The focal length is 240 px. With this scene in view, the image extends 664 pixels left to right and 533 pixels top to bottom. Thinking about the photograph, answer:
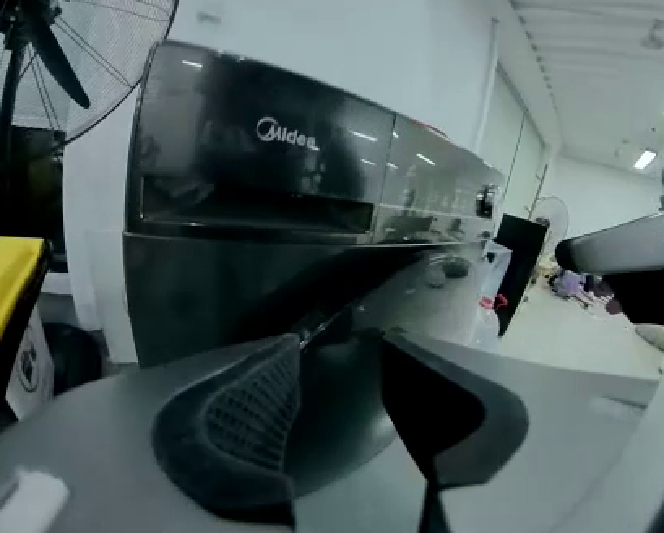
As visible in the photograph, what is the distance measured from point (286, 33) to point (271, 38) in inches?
2.51

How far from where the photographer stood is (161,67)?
9.9cm

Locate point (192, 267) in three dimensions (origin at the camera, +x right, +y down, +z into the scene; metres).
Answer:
(-0.101, 0.003, 0.167)

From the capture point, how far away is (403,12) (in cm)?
77.7

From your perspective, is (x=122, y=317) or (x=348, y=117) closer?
(x=348, y=117)

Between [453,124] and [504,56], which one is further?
[504,56]

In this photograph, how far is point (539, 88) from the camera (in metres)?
1.98

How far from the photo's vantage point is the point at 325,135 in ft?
0.56

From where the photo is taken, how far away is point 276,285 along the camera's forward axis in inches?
8.16

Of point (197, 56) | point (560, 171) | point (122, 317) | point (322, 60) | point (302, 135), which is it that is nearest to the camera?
point (197, 56)

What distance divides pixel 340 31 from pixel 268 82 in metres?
1.00

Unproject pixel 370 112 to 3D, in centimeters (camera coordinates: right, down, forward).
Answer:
(3.3, -12.9, 17.8)

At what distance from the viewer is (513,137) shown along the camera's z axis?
2.37m

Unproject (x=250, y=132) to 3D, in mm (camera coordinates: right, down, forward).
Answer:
(-56, -88, 144)

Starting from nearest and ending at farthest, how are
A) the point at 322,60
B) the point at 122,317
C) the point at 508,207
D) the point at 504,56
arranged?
1. the point at 122,317
2. the point at 322,60
3. the point at 504,56
4. the point at 508,207

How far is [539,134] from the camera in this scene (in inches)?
118.41

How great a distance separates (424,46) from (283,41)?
0.85 meters

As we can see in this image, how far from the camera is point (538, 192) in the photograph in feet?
7.01

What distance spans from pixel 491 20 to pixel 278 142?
2513 millimetres

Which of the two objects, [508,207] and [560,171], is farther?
[560,171]

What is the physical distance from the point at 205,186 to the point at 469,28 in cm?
211.0

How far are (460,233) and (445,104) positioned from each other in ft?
4.63

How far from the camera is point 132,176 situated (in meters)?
0.12
